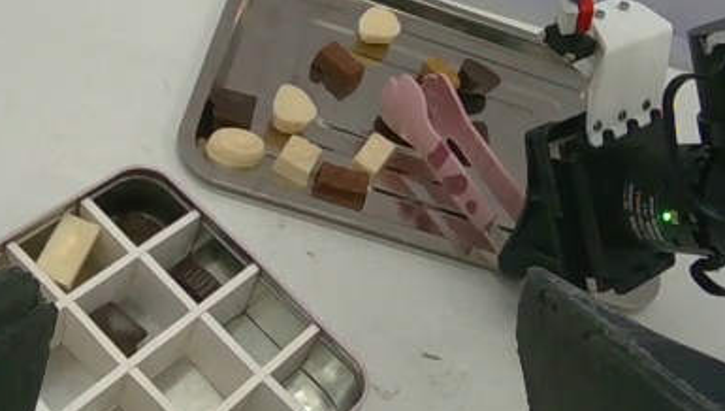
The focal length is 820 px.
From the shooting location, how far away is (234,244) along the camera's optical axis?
0.440m

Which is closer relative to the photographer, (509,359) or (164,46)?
(509,359)

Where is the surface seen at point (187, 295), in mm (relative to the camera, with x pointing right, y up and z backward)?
(-90, -46, -414)

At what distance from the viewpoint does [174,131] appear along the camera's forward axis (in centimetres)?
54.1

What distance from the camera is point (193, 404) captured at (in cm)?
42.6

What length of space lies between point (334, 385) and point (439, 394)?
0.068 metres

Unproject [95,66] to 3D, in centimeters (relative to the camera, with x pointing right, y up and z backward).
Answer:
(-18.6, 9.6, -55.1)

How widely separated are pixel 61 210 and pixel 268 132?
0.590 feet

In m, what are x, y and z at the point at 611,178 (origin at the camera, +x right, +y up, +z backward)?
(0.128, 0.014, -0.435)

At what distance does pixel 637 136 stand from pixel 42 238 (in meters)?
0.313

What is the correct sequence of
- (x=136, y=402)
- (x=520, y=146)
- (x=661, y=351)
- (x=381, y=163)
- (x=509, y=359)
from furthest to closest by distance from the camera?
1. (x=520, y=146)
2. (x=381, y=163)
3. (x=509, y=359)
4. (x=136, y=402)
5. (x=661, y=351)

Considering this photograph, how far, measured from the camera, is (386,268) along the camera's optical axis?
0.530 meters

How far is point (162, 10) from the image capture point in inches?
23.71

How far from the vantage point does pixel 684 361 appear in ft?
0.332

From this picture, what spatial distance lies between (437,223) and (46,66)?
288 millimetres

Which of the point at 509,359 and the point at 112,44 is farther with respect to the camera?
the point at 112,44

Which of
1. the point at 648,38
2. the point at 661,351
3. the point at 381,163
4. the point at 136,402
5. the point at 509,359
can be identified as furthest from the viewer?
the point at 381,163

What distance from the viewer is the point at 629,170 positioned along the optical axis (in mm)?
426

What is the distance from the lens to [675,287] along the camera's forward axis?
60.5 centimetres

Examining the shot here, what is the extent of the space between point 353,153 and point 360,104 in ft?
0.173

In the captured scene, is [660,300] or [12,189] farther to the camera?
[660,300]

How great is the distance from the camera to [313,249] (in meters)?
0.521
